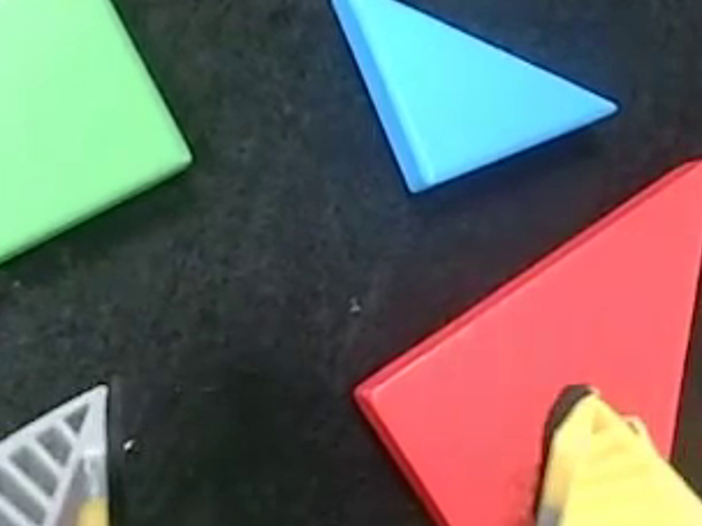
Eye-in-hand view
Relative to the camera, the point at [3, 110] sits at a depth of 14.3 centimeters.
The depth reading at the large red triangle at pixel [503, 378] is 16.1 centimeters.
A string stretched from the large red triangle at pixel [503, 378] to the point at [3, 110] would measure 8.3 centimeters.
